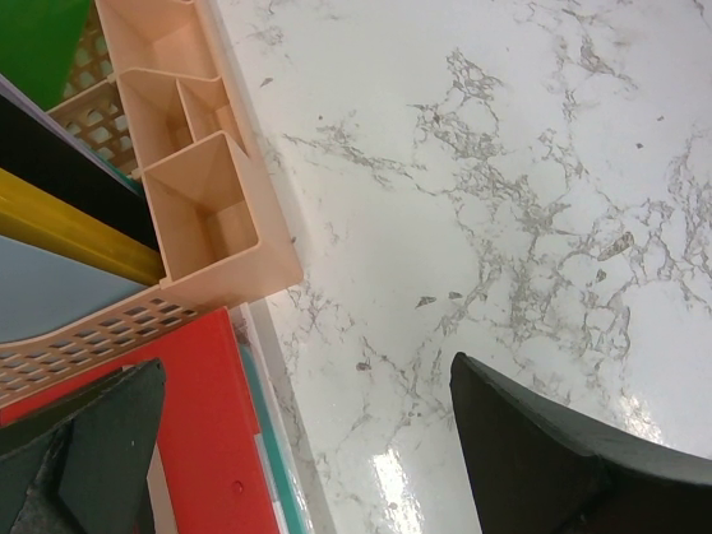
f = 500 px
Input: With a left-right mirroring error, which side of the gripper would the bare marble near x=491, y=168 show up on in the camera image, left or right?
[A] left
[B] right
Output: A
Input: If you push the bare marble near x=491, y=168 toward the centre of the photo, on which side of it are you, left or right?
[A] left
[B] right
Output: B
